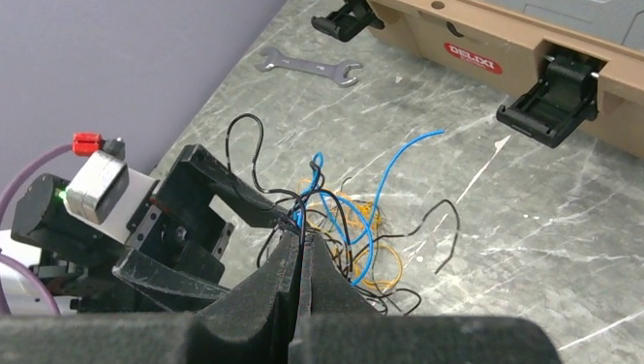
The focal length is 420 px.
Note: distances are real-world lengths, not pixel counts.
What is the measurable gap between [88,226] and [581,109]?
16.47 inches

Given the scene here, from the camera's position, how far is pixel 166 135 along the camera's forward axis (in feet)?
2.679

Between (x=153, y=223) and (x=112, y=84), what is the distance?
469 mm

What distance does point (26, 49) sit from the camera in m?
0.603

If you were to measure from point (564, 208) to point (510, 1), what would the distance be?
0.215 m

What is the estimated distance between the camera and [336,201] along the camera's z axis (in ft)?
1.794

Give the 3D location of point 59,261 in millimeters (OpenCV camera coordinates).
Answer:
(-255, 77, 402)

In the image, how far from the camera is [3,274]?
0.389 m

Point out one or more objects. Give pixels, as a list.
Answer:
- cables (341, 232)

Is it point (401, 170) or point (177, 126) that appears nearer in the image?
point (401, 170)

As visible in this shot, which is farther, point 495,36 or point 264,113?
point 264,113

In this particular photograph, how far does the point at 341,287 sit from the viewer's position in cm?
9.1

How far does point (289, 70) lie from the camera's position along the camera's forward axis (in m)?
0.716

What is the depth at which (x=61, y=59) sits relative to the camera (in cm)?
63.8

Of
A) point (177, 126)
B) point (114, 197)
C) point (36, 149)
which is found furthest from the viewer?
point (177, 126)

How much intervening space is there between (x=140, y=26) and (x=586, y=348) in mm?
744

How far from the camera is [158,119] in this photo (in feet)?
2.590

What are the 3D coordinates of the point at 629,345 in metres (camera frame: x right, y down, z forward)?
(0.268, 0.142, 0.362)
